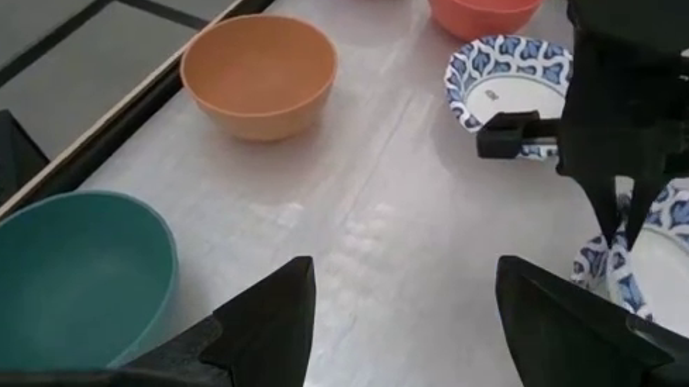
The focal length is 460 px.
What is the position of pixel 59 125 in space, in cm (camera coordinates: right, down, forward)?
(-99.3, -23.6, 162.8)

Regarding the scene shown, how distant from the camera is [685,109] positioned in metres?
0.229

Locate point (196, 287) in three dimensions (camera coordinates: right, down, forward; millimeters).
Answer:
(-127, 81, 397)

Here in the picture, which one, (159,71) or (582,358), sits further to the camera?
(159,71)

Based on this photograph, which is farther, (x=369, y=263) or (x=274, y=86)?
(x=274, y=86)

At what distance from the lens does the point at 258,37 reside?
509 mm

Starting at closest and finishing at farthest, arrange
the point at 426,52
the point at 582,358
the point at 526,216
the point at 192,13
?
the point at 582,358 < the point at 526,216 < the point at 426,52 < the point at 192,13

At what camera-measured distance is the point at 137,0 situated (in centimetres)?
209.7

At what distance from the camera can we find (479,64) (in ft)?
1.783

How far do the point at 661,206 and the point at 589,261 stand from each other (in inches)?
4.39

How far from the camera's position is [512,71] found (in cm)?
55.7

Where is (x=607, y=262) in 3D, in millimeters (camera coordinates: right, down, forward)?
(192, 50, 323)

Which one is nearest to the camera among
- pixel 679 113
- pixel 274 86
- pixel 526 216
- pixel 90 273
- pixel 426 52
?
pixel 679 113

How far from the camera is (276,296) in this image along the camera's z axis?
0.084 meters

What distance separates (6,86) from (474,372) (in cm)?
200.6

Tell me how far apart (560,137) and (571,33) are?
453 mm

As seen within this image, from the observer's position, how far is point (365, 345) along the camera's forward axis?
37.0 centimetres

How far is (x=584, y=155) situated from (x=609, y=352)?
0.738ft

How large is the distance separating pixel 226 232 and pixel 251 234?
23mm

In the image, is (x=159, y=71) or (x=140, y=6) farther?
(x=140, y=6)

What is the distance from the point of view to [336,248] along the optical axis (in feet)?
1.386

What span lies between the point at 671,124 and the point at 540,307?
20.3cm

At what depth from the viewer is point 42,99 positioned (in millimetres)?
1702
